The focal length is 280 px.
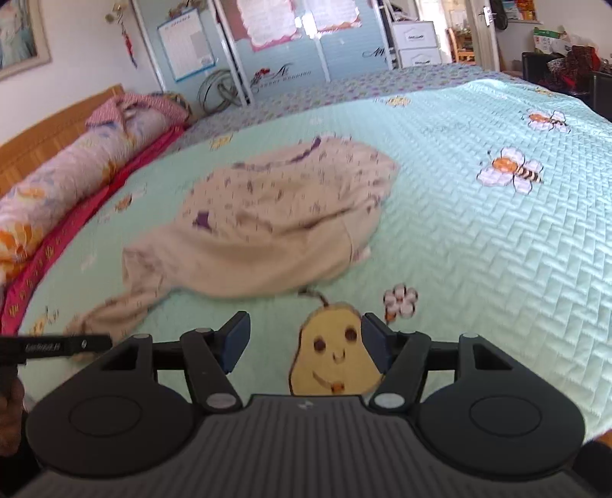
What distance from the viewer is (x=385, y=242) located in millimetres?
292

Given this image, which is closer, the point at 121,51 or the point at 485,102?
the point at 485,102

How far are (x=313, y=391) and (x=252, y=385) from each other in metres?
0.051

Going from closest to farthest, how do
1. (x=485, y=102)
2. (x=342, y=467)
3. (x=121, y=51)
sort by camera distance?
(x=342, y=467)
(x=485, y=102)
(x=121, y=51)

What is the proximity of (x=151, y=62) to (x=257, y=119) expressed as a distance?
1.899m

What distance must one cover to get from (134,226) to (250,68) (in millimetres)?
2072

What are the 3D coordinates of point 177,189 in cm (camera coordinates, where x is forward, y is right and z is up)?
(63.8, -31.8, 14.9)

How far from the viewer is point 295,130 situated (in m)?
0.728

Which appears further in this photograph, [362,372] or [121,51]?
[121,51]

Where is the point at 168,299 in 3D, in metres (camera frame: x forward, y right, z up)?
(0.322, -0.172, -0.060)

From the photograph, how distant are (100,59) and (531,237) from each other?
94.82 inches

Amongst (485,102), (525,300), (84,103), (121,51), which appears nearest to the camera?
(525,300)

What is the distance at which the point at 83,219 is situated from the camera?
71.5 centimetres

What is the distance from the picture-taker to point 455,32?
121.57 inches

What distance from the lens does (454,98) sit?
0.661 m

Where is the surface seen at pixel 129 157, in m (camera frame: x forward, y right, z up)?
(1.007, -0.764, 0.399)

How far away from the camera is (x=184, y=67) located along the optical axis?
1974 millimetres

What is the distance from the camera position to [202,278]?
325mm

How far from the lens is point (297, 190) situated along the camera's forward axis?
0.426 metres

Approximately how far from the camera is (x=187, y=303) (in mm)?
307

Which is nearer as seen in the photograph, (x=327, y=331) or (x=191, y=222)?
(x=327, y=331)

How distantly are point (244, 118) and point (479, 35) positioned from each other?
2.597 m

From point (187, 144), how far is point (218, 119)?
388 mm
